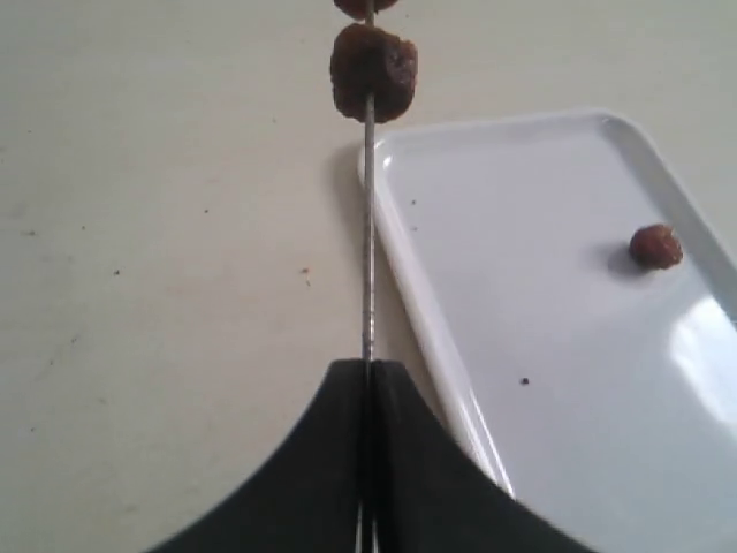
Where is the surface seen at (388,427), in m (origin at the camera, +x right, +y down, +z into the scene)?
(0.003, 0.028, 0.088)

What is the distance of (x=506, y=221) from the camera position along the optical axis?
0.31 metres

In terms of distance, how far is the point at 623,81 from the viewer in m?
0.40

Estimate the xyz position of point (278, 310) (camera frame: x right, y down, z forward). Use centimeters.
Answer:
(-4.1, 2.8, 26.3)

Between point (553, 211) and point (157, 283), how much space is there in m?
0.21

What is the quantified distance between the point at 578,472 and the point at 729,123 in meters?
0.28

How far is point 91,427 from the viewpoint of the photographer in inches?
8.84

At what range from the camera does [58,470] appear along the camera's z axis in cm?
21.5

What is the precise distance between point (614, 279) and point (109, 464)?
0.832 feet

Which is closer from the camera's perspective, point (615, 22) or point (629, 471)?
point (629, 471)

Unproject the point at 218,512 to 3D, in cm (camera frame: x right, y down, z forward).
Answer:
(-1.7, 3.0, 6.5)

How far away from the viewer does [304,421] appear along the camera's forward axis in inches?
3.51

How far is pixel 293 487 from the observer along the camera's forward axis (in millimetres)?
71

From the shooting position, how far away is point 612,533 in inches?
9.25

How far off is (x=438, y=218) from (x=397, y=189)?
2.7 cm

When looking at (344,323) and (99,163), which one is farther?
(99,163)

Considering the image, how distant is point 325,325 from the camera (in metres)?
0.26

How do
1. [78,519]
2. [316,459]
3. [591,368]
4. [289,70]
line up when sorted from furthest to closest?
1. [289,70]
2. [591,368]
3. [78,519]
4. [316,459]

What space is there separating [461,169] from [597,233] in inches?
3.27

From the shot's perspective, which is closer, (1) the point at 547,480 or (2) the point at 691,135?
(1) the point at 547,480

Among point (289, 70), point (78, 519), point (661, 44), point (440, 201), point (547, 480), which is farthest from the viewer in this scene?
point (661, 44)

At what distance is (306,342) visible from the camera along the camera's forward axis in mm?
257

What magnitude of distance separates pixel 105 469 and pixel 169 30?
0.833 feet
